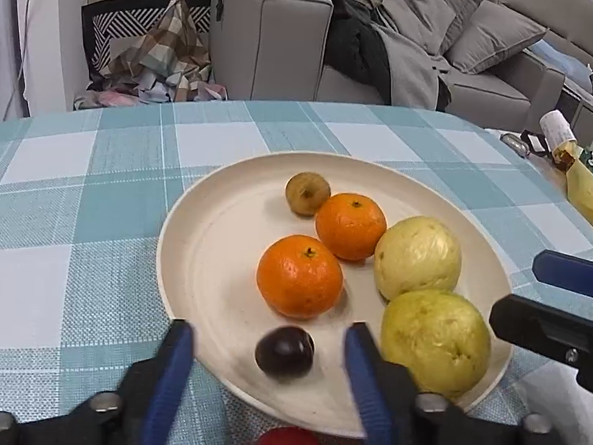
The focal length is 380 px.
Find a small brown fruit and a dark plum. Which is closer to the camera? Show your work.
Small brown fruit: at (307, 193), depth ≈ 22.8 cm
Dark plum: at (284, 352), depth ≈ 14.5 cm
Comparison: 14.5 < 22.8
Answer: dark plum
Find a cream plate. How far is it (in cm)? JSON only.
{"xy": [212, 241], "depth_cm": 21.0}
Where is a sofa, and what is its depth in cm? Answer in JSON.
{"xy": [276, 43], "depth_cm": 79.2}
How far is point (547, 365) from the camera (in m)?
0.171
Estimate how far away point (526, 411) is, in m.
0.148
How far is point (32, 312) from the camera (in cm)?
16.3
